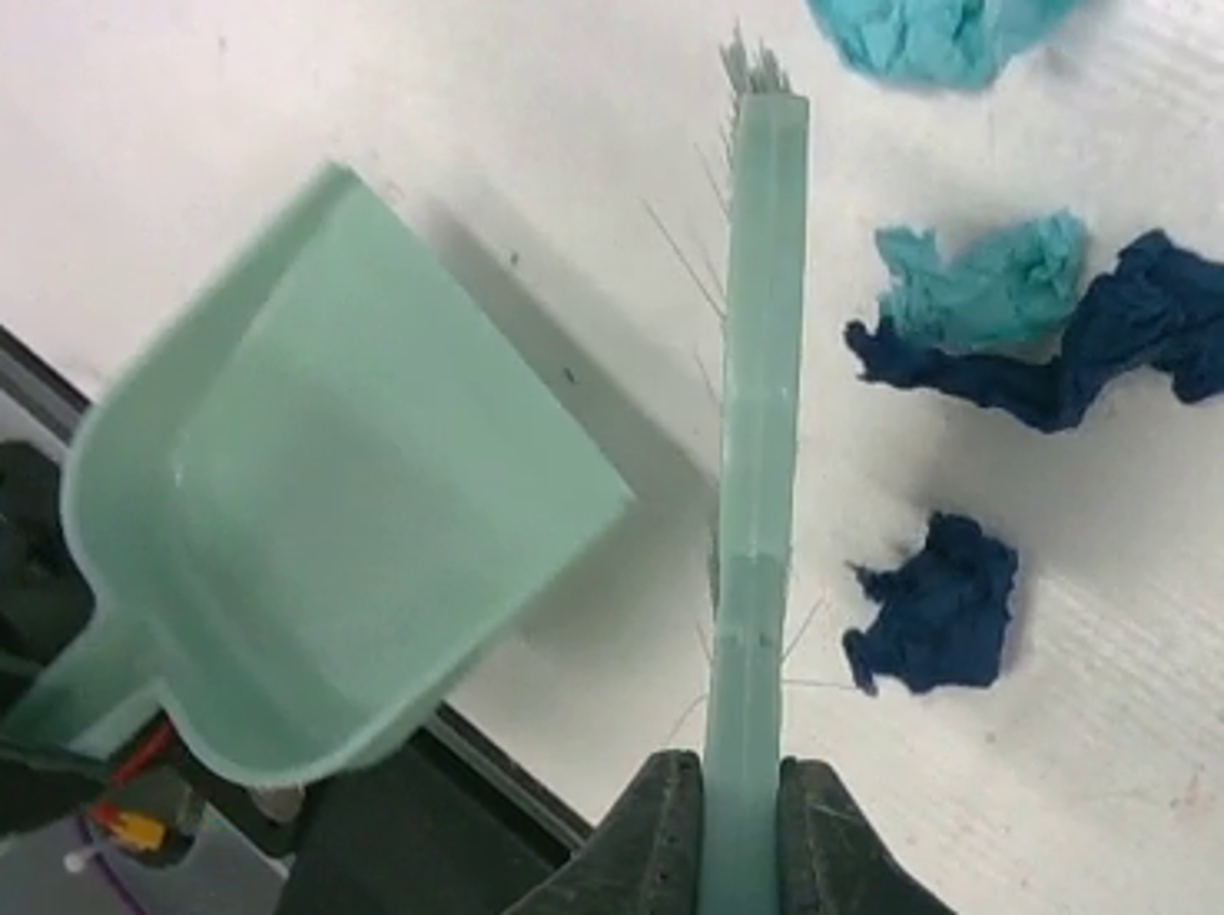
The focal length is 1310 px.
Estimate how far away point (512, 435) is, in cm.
34.6
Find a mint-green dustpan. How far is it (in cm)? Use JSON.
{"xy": [326, 485], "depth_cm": 36.2}
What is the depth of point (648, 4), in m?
0.348
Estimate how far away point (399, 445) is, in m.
0.356
